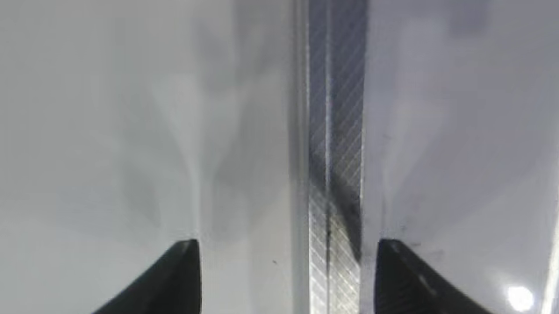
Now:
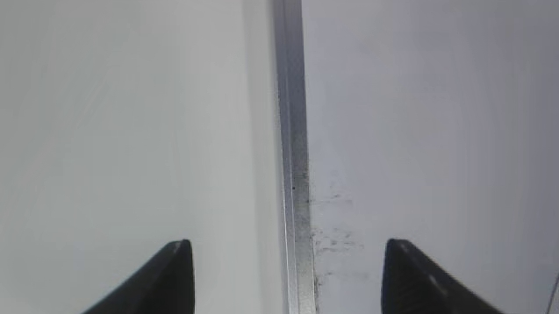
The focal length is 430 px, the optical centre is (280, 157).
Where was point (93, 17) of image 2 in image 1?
out of view
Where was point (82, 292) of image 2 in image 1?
out of view
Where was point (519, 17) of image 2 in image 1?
out of view
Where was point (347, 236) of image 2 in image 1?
hidden
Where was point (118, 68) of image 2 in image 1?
out of view
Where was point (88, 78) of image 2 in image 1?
out of view
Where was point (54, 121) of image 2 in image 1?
out of view
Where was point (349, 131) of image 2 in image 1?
[449, 94]
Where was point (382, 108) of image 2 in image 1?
[520, 48]
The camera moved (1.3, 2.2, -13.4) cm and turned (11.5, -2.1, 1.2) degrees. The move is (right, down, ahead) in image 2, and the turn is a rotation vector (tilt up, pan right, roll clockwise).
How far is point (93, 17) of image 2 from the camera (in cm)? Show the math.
In image 1: out of view, so can't triangulate
Depth by eye ≈ 24.3 cm
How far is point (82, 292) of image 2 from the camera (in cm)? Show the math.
In image 1: out of view, so can't triangulate
Depth by eye ≈ 25.9 cm
